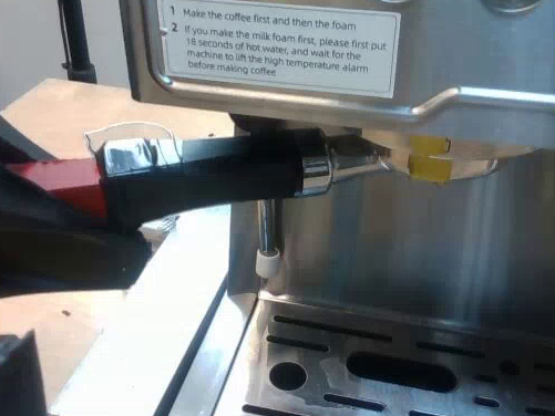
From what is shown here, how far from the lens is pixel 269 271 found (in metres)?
0.37

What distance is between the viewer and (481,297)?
359 millimetres

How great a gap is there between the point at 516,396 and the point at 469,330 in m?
0.05

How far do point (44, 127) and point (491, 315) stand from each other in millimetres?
499

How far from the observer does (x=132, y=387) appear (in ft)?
1.12

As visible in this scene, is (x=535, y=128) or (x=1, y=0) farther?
(x=1, y=0)

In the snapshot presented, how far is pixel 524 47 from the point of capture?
180 mm

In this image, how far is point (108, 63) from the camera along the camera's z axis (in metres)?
1.31

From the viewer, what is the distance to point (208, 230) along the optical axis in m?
0.46

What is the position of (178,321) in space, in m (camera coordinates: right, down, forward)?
(-0.055, 0.064, 0.383)

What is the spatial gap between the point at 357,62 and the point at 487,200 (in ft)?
0.53

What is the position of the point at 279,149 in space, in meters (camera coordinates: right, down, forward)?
(0.001, -0.022, 0.251)

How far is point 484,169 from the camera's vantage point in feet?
0.78

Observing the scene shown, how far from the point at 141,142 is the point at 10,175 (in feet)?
0.15

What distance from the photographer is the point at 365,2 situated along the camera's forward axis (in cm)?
18.3

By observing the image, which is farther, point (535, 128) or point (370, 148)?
point (370, 148)

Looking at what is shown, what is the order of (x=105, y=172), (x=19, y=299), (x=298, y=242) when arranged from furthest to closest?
(x=19, y=299) > (x=298, y=242) > (x=105, y=172)

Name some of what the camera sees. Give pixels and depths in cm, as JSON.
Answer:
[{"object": "label", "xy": [280, 43], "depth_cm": 19.4}, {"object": "metal holder", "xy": [369, 162], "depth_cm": 26.1}]
